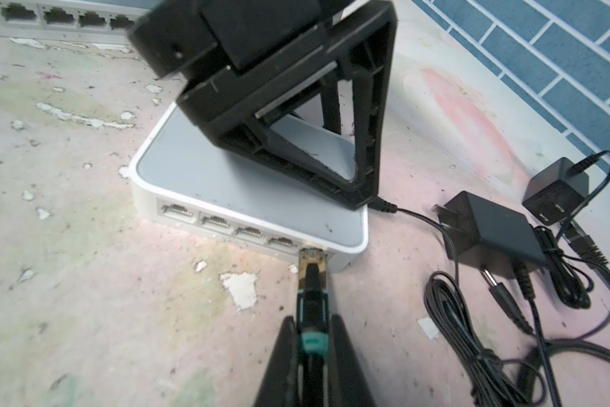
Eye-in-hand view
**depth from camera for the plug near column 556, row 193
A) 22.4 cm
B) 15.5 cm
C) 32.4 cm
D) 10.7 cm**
A)

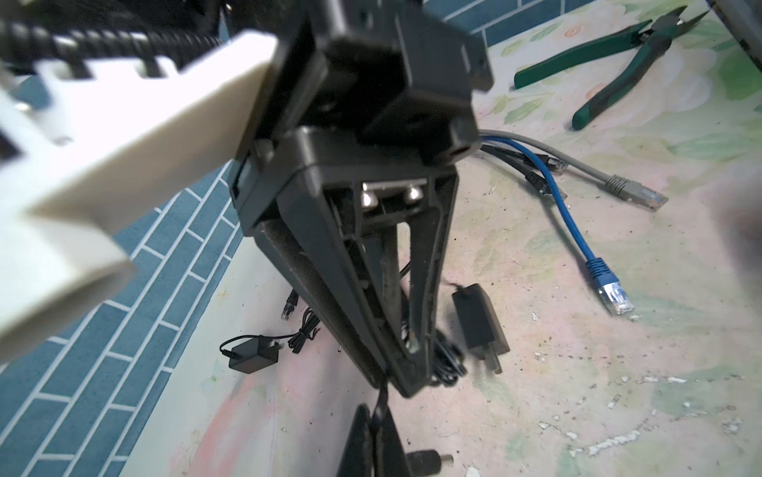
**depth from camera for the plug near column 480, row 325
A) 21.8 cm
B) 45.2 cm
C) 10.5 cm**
A)

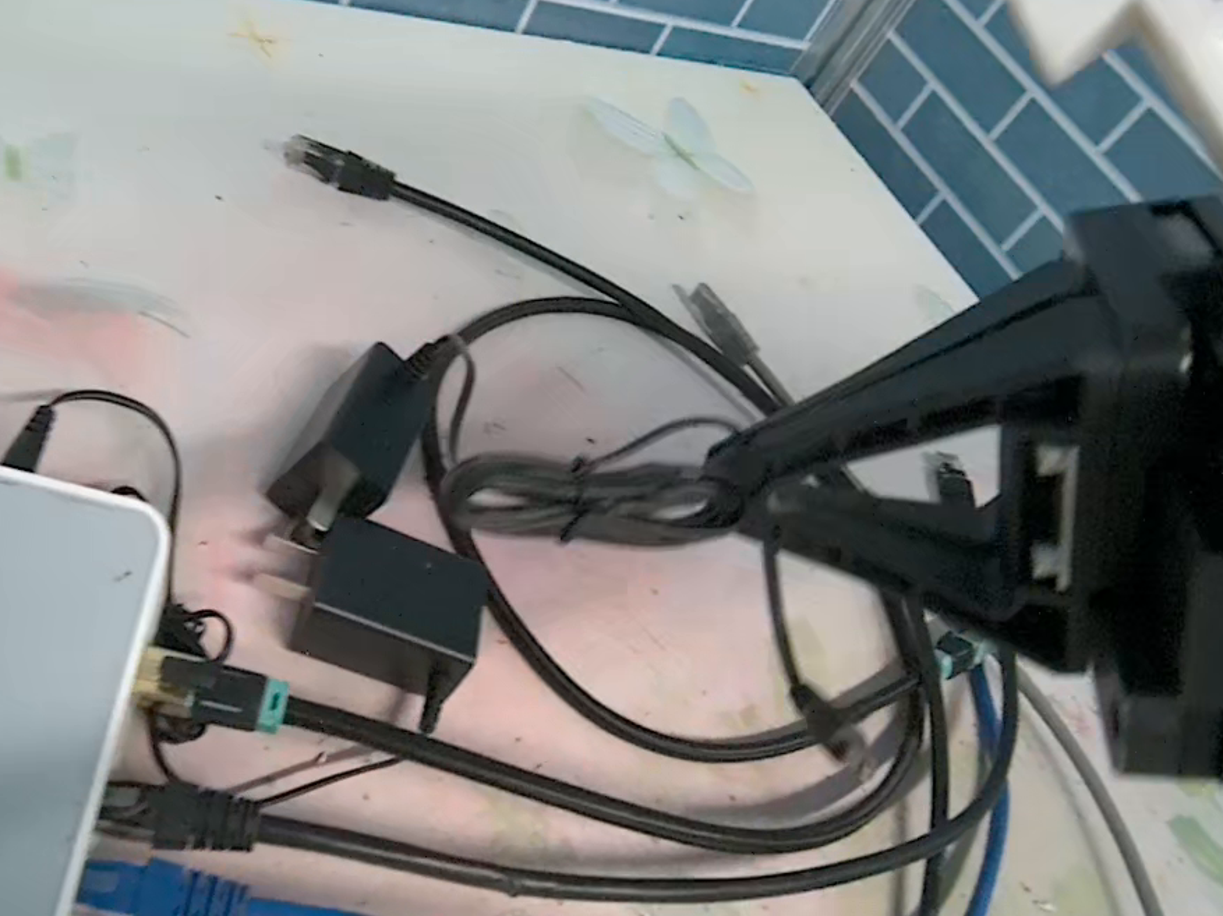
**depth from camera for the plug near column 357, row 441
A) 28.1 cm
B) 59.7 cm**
A)

